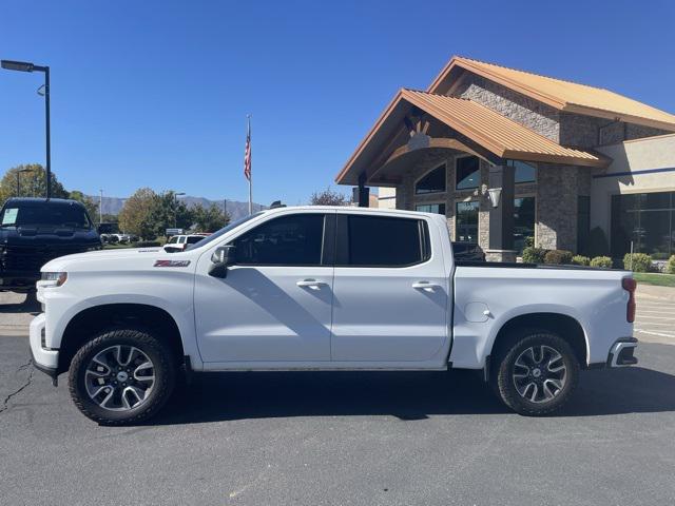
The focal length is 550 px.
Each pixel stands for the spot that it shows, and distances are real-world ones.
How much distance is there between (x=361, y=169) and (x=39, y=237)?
14.9m

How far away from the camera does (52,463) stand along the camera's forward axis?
3.99m

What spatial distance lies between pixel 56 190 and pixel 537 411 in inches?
2757

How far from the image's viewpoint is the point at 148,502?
346cm

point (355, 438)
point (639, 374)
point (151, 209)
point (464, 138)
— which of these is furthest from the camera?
point (151, 209)

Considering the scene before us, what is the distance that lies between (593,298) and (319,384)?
2964 mm

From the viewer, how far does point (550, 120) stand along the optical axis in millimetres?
20422

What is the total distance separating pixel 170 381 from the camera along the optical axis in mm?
4738

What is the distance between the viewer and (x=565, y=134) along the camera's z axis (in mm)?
20281

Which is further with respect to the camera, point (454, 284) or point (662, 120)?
point (662, 120)

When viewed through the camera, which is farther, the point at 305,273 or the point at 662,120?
the point at 662,120

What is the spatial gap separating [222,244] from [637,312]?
33.1 feet

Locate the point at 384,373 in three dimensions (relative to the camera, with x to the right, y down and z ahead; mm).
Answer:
(565, 1453, 6660)

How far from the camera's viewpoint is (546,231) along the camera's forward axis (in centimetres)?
2036

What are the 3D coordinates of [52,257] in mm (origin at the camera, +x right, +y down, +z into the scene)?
(-5299, 88, 10281)

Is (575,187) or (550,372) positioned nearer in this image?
(550,372)

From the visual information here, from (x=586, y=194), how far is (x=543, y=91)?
416cm

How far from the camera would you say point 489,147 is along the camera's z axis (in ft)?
54.3

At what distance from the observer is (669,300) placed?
526 inches

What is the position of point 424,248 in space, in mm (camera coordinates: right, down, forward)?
(811, -44, 5156)

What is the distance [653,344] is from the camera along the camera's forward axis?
870 cm

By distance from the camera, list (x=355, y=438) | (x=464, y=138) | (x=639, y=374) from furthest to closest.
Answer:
(x=464, y=138) > (x=639, y=374) > (x=355, y=438)

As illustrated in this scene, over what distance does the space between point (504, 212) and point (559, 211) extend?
3.91 metres
